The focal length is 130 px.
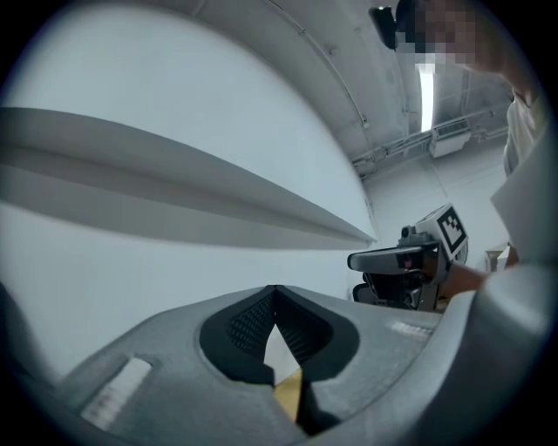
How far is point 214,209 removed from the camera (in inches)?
15.08

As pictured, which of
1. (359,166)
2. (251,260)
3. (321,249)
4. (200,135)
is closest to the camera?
(200,135)

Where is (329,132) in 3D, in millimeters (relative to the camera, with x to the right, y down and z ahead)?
(645, -1109, 1403)

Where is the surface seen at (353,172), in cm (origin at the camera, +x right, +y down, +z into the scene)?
(124.6, -81.1, 191.2)

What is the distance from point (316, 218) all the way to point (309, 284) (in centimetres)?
34.2

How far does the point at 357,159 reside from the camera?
218.0cm

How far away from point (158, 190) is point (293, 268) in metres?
0.56

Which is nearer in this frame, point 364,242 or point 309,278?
point 309,278

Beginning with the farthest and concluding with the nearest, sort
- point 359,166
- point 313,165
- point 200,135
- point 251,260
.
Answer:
point 359,166, point 313,165, point 251,260, point 200,135

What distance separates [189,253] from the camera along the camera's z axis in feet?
1.00

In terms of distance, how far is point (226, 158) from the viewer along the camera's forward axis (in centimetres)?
25.5

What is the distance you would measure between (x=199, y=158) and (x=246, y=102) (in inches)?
13.02

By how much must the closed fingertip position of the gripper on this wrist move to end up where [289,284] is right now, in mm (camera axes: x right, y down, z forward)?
(44, 212, 411)

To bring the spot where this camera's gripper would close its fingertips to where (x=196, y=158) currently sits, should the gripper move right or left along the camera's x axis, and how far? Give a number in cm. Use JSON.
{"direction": "left", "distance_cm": 17.5}

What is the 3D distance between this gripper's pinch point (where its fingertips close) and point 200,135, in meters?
0.31

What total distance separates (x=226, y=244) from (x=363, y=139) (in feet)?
8.32

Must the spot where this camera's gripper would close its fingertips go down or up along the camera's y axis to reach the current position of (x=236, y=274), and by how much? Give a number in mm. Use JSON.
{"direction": "down", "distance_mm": 111}

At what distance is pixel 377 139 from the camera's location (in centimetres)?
174.0

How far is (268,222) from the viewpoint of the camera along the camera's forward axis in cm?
53.0

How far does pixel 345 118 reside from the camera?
1.47 m

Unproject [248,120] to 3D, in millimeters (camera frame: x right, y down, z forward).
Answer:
(-91, -313, 345)

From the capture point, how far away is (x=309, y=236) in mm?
715

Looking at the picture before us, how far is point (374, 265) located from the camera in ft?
0.46

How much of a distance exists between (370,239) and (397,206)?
3.652ft

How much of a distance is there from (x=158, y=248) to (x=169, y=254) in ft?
0.10

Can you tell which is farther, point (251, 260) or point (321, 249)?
point (321, 249)

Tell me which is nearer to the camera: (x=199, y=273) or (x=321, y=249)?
(x=199, y=273)
